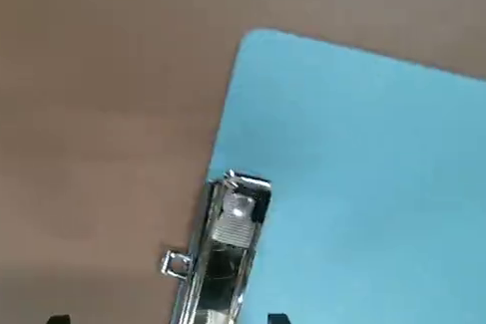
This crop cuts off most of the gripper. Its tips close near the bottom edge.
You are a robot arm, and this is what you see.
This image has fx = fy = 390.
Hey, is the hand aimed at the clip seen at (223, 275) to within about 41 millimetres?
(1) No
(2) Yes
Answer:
(2) Yes
